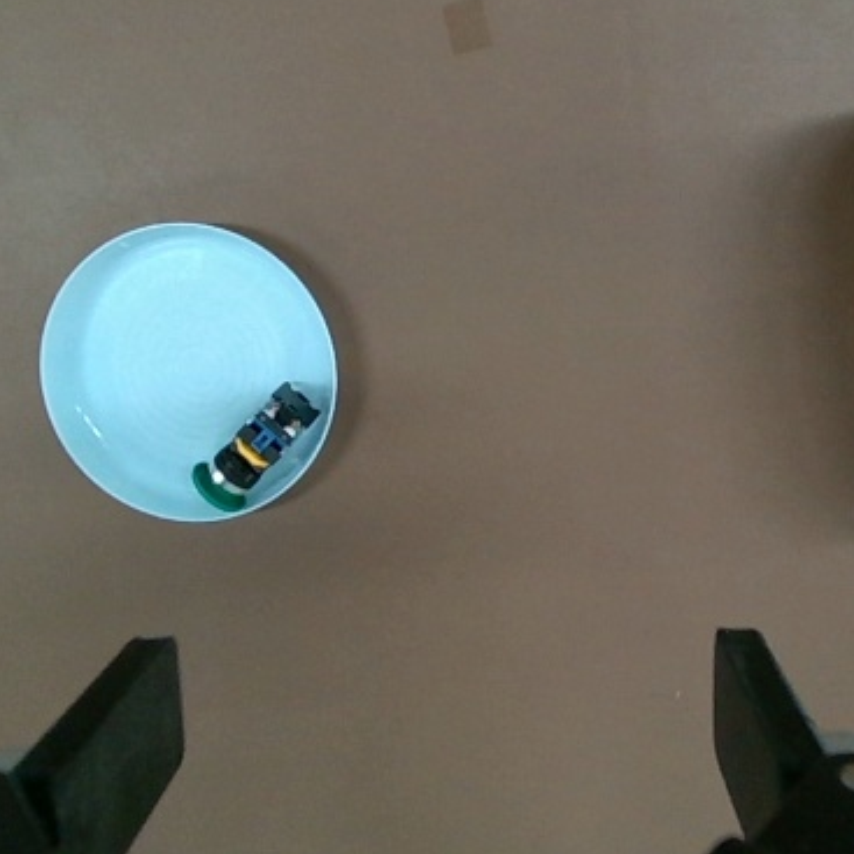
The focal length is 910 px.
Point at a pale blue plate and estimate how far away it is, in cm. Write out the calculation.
Pixel: (173, 331)
Edge pixels: (40, 372), (336, 372)
Size in the image = 336 - 40 = 296 px
Real size ≈ 18.4 cm
Depth = focal length · real size / size in the image = 910 · 18.4 / 296 = 56.6 cm
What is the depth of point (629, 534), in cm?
55.7
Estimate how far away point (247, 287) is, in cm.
55.0
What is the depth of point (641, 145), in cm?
52.9
